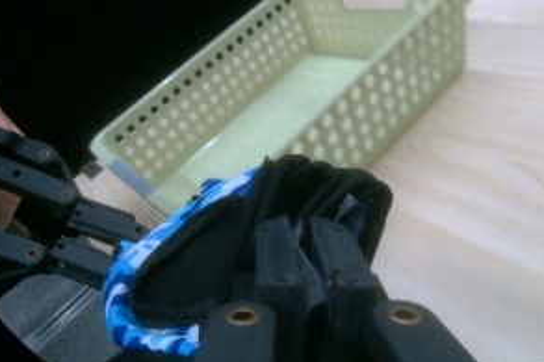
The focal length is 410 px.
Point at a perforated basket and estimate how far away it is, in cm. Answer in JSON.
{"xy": [314, 78], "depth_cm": 44.8}
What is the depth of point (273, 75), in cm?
47.2
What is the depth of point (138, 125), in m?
0.399
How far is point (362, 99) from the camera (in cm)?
28.3
